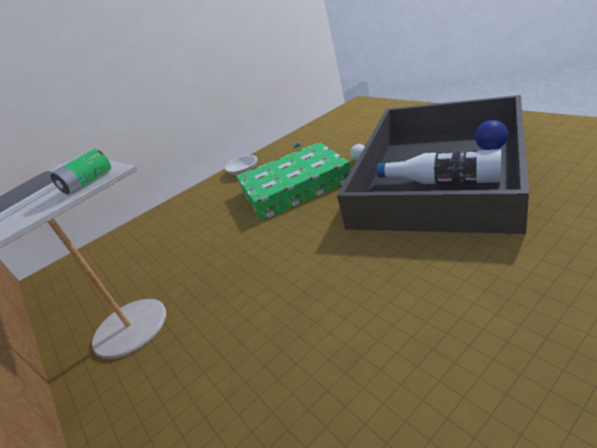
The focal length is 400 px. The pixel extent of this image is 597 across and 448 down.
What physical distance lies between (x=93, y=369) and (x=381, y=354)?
434 millimetres

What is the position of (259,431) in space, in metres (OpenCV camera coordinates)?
(-0.044, 0.238, 0.460)

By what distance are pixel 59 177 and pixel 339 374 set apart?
412mm

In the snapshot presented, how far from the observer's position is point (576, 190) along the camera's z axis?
652 millimetres

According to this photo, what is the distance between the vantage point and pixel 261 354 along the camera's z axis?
1.809ft

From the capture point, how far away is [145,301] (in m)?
0.71

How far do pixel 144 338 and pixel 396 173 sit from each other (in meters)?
0.54

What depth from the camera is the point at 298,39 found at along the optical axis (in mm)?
1258

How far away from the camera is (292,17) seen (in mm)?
1221

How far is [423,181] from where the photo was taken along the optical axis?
765 millimetres

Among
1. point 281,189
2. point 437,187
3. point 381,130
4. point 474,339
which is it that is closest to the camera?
point 474,339

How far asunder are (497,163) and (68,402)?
0.78 m

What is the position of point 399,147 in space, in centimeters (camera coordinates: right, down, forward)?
(24.5, -18.4, 94.8)

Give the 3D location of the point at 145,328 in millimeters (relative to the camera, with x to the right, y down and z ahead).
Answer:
(-244, 167, 650)

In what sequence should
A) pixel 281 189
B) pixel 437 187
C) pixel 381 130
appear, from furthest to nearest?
1. pixel 381 130
2. pixel 281 189
3. pixel 437 187

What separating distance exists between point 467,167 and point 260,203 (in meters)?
0.41

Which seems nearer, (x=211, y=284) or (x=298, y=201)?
(x=211, y=284)

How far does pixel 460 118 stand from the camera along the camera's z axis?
0.92 m

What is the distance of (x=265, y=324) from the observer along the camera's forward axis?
596 mm

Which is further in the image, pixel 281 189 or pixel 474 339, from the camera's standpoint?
pixel 281 189

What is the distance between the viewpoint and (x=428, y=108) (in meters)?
0.93

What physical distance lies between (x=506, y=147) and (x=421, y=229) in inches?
12.78

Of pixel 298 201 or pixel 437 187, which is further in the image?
pixel 298 201
